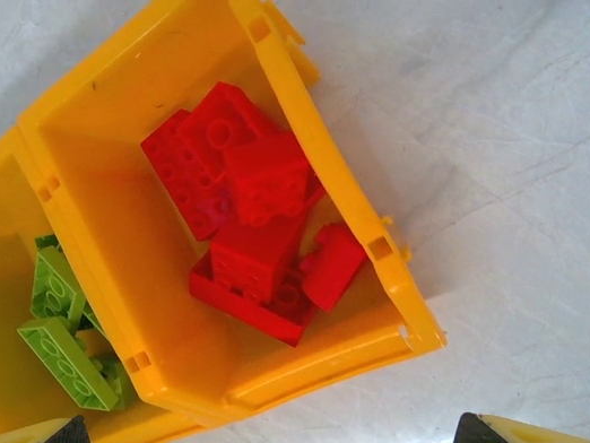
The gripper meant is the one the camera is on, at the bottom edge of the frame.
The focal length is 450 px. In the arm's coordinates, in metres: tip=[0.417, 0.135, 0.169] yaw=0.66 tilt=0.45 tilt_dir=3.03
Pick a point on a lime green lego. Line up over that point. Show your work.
Lime green lego: at (49, 336)
Where the gripper would land: (365, 296)
Offset right in the image ≈ -0.166 m
Offset up in the image ≈ -0.021 m
Image right, in the arm's axes = (cos(yaw), sin(yaw)) = (cos(0.66), sin(0.66)) = (0.790, 0.613)
Image up, in the arm's axes = (-sin(yaw), cos(yaw)) = (-0.613, 0.790)
Move = offset right × image right + offset up × image up = -0.166 × (0.790, 0.613) + (-0.021) × (-0.613, 0.790) = (-0.118, -0.118) m
Goal = tip + move = (0.417, 0.135) + (-0.118, -0.118) = (0.299, 0.017) m
Distance to move = √((-0.118)² + (-0.118)²) = 0.167 m
Lined up before the move (within 0.02 m)? 0.167 ≥ 0.02, so no
